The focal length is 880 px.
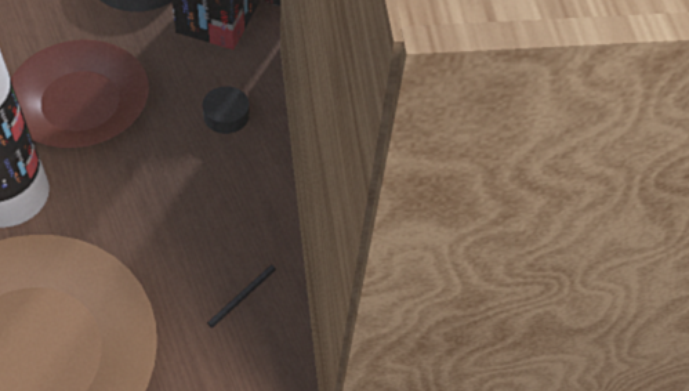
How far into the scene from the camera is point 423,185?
0.39 m

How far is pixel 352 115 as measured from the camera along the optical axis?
1.421 ft

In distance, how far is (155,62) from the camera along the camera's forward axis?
917mm

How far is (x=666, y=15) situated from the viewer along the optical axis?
1.097 feet

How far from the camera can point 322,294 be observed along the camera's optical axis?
64.4cm

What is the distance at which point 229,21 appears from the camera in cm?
90.0

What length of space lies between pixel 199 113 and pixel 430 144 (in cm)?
55.5

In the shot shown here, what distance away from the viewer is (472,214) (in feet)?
1.35

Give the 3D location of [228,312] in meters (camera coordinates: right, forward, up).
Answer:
(-0.101, 0.758, -0.102)

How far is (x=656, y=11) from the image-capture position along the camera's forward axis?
33.6 cm

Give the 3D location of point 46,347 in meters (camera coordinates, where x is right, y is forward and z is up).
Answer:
(-0.252, 0.727, -0.128)
